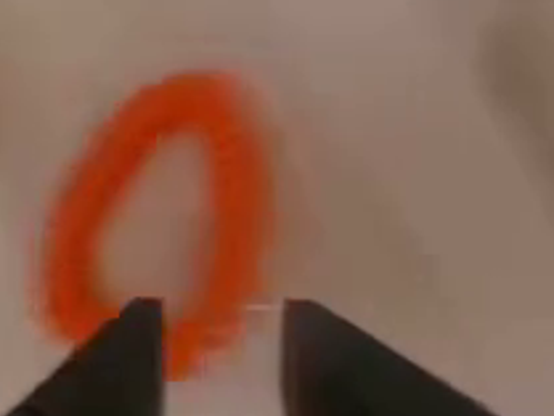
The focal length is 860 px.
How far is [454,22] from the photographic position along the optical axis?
0.509ft

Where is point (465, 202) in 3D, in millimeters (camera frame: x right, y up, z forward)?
(33, 1, 159)

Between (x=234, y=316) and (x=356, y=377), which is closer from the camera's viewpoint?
(x=356, y=377)

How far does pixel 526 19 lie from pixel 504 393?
2.61 inches

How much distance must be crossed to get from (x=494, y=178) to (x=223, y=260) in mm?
51

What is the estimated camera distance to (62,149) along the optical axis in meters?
0.17

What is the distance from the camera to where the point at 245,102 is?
162mm

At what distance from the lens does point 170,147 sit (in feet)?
0.54

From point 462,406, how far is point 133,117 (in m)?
0.10

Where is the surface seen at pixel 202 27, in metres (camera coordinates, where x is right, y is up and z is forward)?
(-0.014, 0.034, 0.161)

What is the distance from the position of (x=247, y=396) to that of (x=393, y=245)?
4.1 cm

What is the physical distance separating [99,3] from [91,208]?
1.57 inches

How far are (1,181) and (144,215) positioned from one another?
3.1 centimetres

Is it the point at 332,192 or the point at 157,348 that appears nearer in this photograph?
the point at 157,348

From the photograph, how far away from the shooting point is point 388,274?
0.16 m

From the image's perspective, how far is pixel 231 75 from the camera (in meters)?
0.16

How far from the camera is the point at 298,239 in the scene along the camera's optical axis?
0.537 ft

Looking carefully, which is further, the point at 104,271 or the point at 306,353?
the point at 104,271

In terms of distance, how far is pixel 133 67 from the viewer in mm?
164

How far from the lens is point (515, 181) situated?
0.16m

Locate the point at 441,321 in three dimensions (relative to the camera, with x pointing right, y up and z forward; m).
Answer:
(0.029, -0.021, 0.162)
